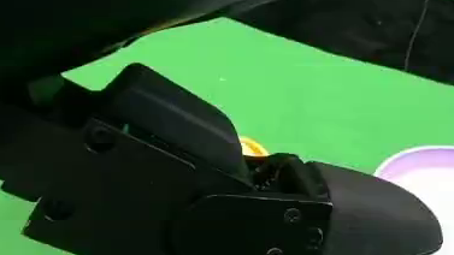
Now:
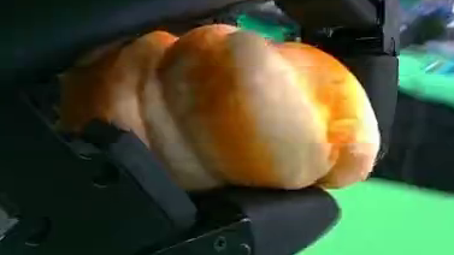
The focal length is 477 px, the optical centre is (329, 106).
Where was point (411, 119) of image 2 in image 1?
[417, 10]
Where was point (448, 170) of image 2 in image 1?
[444, 59]
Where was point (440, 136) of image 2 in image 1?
[441, 28]
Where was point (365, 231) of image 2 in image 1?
[380, 108]
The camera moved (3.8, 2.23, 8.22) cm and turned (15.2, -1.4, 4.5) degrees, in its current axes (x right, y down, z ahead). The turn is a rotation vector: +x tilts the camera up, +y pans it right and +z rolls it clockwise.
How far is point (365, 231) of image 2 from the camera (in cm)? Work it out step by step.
Match in image 1: (380, 108)
Lens distortion: small
Corrected for the turn = (380, 108) rotated by (-15.2, 1.4, -4.5) degrees = (399, 233)
Shift in x = 399 - 365 = 34 px
Pixels from centre = 399 - 329 = 70 px
Depth = (focal length * move right - pixels from centre * move ahead) / shift = (477 * 3.8 - 70 * 8.22) / 34 = (1812.6 - 575.4) / 34 = 1237.2 / 34 = 36.4 cm
